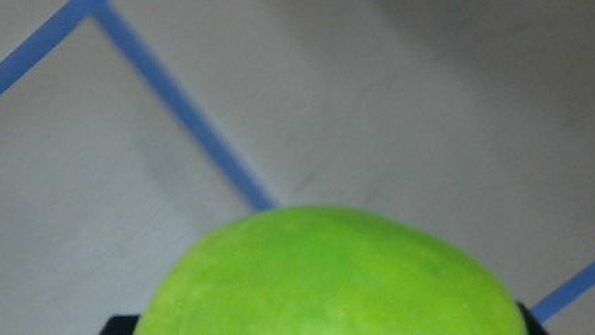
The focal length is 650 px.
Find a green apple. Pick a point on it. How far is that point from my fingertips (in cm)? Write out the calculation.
Where the fingertips would meet: pixel (309, 327), depth ~ 16.0 cm
Green apple: pixel (319, 316), depth ~ 13.1 cm
Forward = object depth - fingertip depth = 13.1 - 16.0 = -2.9 cm
Right of the fingertips ~ 0.0 cm
Down from the fingertips ~ -1.3 cm
Straight-line distance = sqrt(forward**2 + right**2 + down**2) = sqrt((-2.9)**2 + 0.0**2 + (-1.3)**2) = 3.2 cm
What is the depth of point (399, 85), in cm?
28.1
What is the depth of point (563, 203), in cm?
29.5
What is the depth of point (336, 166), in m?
0.287
